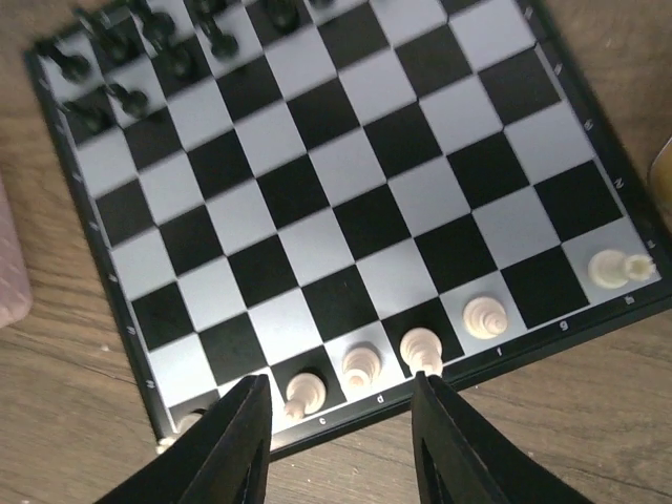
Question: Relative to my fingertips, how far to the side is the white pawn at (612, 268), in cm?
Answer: From here, 12.4 cm right.

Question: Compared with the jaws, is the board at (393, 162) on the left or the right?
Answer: My answer: right.

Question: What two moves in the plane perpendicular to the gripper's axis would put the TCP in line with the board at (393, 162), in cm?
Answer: Move 2.7 cm right and 2.4 cm up.

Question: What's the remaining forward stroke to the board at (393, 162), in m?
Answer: 0.139 m ahead.

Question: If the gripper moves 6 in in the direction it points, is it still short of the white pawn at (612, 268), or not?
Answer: no

